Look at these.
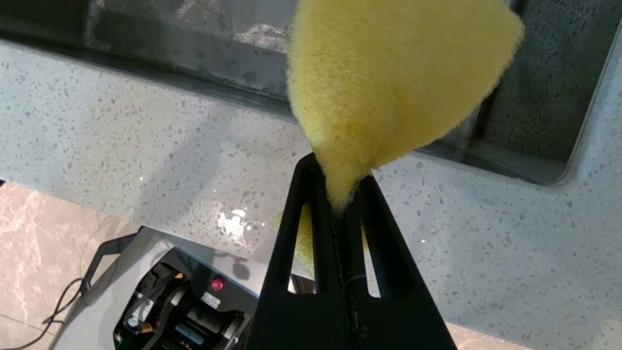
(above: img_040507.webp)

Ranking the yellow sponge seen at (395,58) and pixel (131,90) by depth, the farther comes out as pixel (131,90).
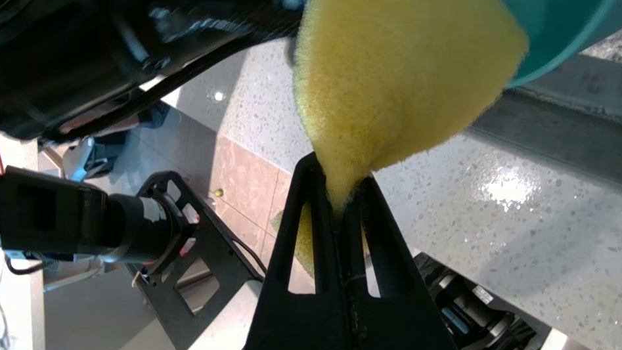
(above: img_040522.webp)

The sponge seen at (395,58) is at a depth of 10.3 centimeters.
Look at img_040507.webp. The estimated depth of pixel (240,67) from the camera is 50.5 centimeters.
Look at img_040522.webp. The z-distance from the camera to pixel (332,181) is 10.3 centimeters.
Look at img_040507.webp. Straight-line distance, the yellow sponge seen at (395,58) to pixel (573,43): 27.7 centimeters.
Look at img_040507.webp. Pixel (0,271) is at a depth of 133.2 centimeters.
